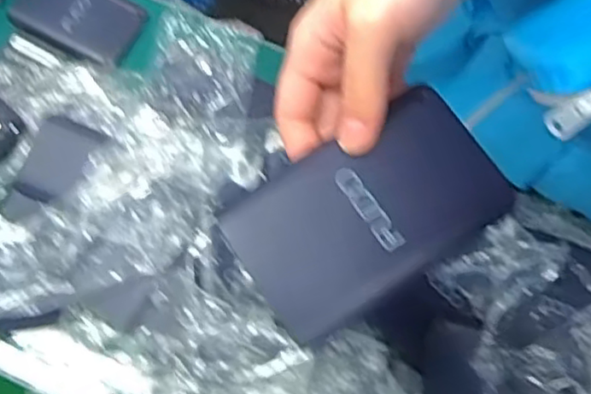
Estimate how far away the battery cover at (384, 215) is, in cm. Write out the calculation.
Edge pixels: (255, 291), (476, 140)
True size ≈ 11.4 cm
Size in pixels = √((476 − 255)² + (291 − 140)²) = 268 px
Focal length ≈ 640 px
Distance from the camera = focal length × true size ÷ size in pixels = 640 × 11.4 ÷ 268 = 27.2 cm
